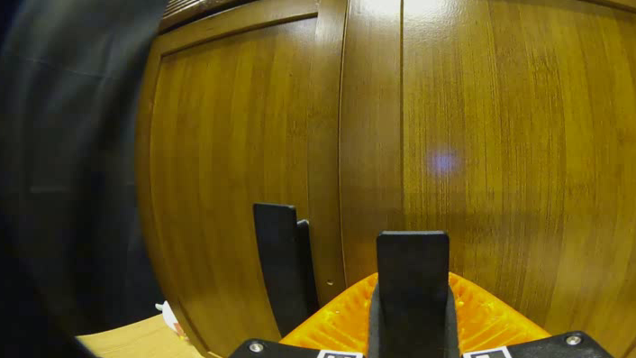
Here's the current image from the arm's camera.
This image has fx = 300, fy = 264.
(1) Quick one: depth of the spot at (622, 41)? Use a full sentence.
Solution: The distance from the camera to the spot at (622, 41) is 89 mm.
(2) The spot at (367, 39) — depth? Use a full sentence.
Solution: The depth of the spot at (367, 39) is 157 mm.
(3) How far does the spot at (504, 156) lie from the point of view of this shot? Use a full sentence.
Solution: The camera's distance to the spot at (504, 156) comes out to 138 mm.
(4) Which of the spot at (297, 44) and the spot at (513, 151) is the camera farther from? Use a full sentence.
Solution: For the spot at (297, 44) versus the spot at (513, 151), the deeper object is the spot at (297, 44).
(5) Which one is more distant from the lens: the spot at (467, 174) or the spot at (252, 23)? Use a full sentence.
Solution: Checking the spot at (467, 174) against the spot at (252, 23), the farther from the camera turns out to be the spot at (252, 23).
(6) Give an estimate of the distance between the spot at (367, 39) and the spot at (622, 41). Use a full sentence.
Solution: The spot at (367, 39) and the spot at (622, 41) are 188 mm apart.
